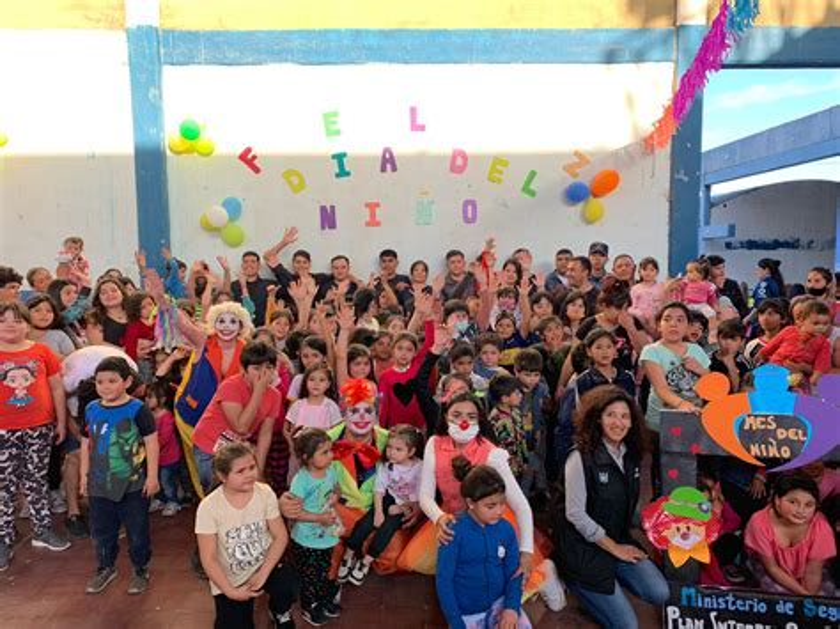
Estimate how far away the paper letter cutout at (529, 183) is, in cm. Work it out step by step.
Edges: (531, 169), (530, 197)
Physical span ~ 34.2 cm
Span in the image = sqrt((531 - 530)**2 + (197 - 169)**2) = 28 px
Focal length ~ 690 px
Depth = focal length * physical span / span in the image = 690 * 34.2 / 28 = 842.8 cm
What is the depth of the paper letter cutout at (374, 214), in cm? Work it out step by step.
Edges: (373, 201), (373, 227)
Physical span ~ 32.5 cm
Span in the image = 227 - 201 = 26 px
Depth = focal length * physical span / span in the image = 690 * 32.5 / 26 = 862.5 cm
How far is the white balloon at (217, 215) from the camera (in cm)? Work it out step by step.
Edges: (206, 223), (227, 211)
Physical span ~ 29.3 cm
Span in the image = sqrt((227 - 206)**2 + (223 - 211)**2) = 24 px
Depth = focal length * physical span / span in the image = 690 * 29.3 / 24 = 842.4 cm
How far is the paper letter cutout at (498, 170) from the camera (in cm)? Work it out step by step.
Edges: (502, 157), (492, 183)
Physical span ~ 33.7 cm
Span in the image = sqrt((502 - 492)**2 + (183 - 157)**2) = 28 px
Depth = focal length * physical span / span in the image = 690 * 33.7 / 28 = 830.5 cm
